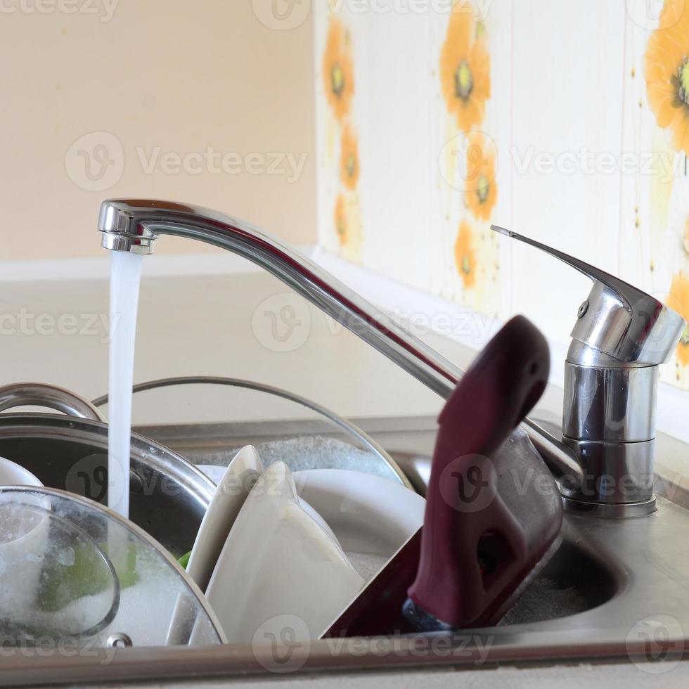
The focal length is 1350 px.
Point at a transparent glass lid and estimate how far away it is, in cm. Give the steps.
Position in the image: (252, 422)
Endpoints: (95, 399), (406, 477)
Span in pixels = √((406 - 95)² + (477 - 399)²) = 321 px
Real span ≈ 19.5 cm
Depth = focal length × real span / span in pixels = 1350 × 19.5 / 321 = 82.0 cm
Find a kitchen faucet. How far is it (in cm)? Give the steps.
Position in the image: (436, 368)
Endpoints: (102, 203), (651, 431)
Span in pixels = √((651 - 102)² + (431 - 203)²) = 594 px
Real span ≈ 26.7 cm
Depth = focal length × real span / span in pixels = 1350 × 26.7 / 594 = 60.7 cm
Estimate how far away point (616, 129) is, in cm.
88.1
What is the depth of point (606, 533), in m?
0.606
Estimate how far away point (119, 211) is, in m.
0.574
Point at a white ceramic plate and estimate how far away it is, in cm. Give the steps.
Position in the image: (279, 567)
Endpoints: (279, 462), (279, 638)
Span in pixels = 638 - 462 = 176 px
Real span ≈ 7.3 cm
Depth = focal length × real span / span in pixels = 1350 × 7.3 / 176 = 56.0 cm
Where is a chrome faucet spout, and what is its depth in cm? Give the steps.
Position in the image: (309, 283)
Endpoints: (105, 202), (580, 469)
Span in pixels = √((580 - 105)² + (469 - 202)²) = 545 px
Real span ≈ 24.3 cm
Depth = focal length × real span / span in pixels = 1350 × 24.3 / 545 = 60.2 cm
